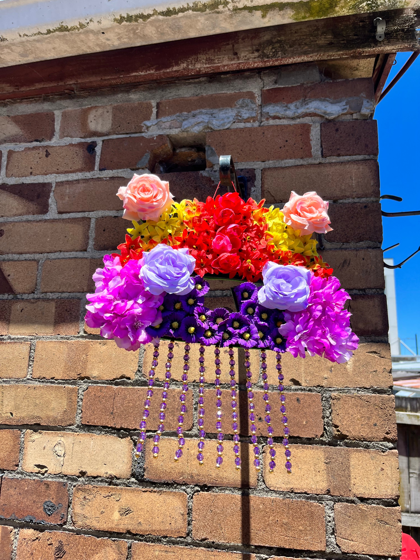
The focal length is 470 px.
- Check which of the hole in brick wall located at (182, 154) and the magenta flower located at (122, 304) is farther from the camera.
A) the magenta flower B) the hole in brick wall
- B
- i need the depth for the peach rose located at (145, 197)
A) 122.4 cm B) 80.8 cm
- B
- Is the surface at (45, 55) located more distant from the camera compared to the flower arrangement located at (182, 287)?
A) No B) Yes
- B
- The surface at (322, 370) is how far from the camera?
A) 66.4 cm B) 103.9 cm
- B
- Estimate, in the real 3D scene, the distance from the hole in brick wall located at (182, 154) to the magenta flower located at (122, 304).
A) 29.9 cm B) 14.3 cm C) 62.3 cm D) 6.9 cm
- C
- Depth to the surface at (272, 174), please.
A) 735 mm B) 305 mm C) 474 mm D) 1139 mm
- D
